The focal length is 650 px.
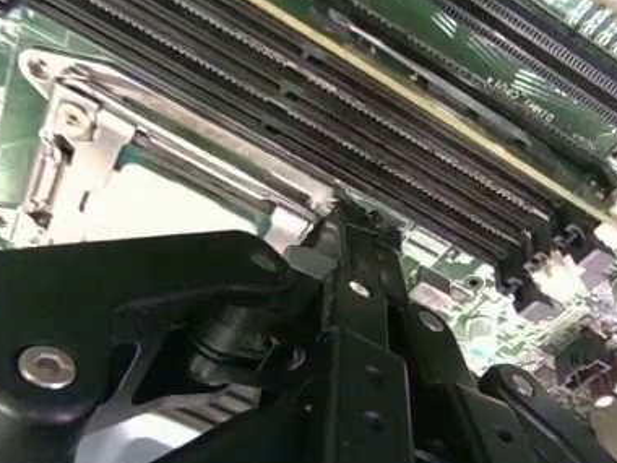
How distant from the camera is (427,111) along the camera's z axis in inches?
5.78

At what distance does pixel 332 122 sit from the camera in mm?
153

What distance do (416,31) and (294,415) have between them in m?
0.090

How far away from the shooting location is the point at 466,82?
5.71 inches

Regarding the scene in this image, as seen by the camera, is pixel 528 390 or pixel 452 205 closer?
pixel 528 390

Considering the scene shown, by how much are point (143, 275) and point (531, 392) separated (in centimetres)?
7.2

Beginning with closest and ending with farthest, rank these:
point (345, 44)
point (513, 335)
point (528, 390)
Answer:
1. point (528, 390)
2. point (345, 44)
3. point (513, 335)

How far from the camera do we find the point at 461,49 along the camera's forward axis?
14.1 cm

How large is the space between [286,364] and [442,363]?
27mm

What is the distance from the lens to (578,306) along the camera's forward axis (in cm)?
17.9

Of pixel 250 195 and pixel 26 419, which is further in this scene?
pixel 250 195

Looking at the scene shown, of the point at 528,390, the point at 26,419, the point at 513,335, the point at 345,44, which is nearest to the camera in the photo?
the point at 26,419

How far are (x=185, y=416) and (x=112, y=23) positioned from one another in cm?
13.9

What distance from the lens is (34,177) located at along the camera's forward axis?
6.84 inches

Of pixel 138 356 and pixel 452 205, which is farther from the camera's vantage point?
pixel 452 205

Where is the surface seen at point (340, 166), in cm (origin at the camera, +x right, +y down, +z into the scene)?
(0.8, -1.6, 16.1)

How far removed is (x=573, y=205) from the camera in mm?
151

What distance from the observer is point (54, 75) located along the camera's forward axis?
0.516 ft

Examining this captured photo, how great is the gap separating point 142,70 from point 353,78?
0.049m

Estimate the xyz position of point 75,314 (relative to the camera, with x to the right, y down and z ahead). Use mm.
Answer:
(-28, 10, 78)

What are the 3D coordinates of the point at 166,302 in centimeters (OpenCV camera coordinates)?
(-2.0, 1.0, 9.0)

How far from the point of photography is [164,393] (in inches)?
3.91
